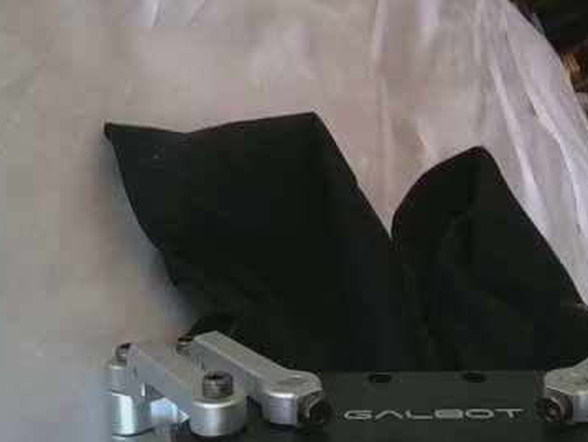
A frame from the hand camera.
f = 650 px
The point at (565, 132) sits 115.2 centimetres from the camera.
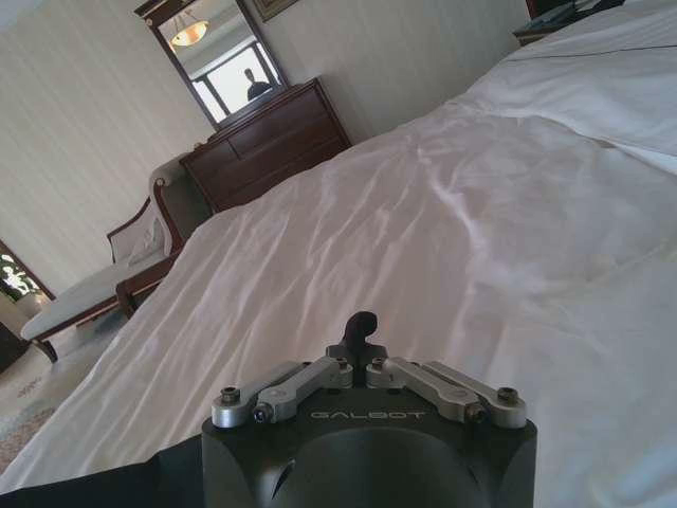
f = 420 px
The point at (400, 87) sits 321.8 centimetres from the camera.
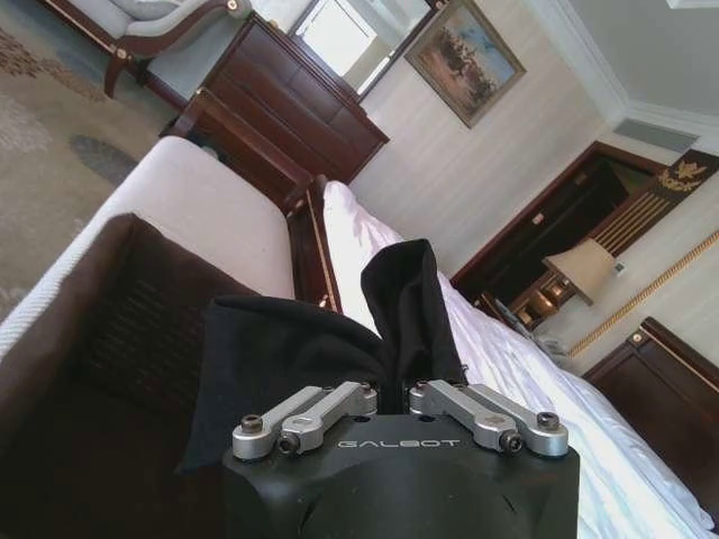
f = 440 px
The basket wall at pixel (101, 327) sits 44.3 centimetres from the camera.
